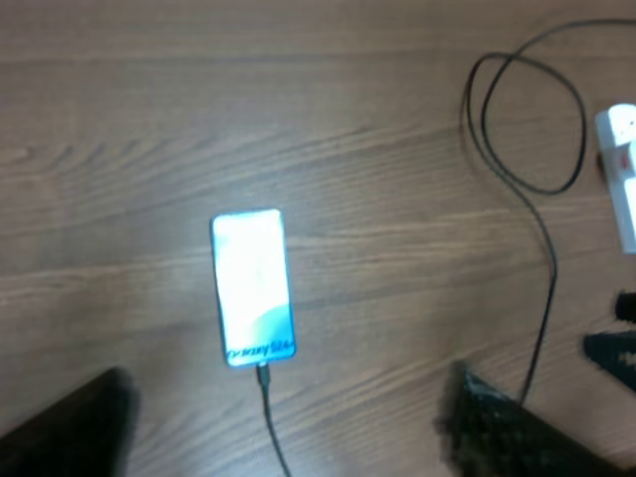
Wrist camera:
Prompt: State the lateral offset of the phone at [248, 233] with respect to the gripper tips. A rough figure will do. Use a full sentence.
Response: The horizontal offset in the image from the tool tip to the phone is 5 centimetres to the left.

Prompt: how far away is the phone from the camera in this shot
A rough figure will do. Use a full sentence.
Response: The phone is at a depth of 46 centimetres.

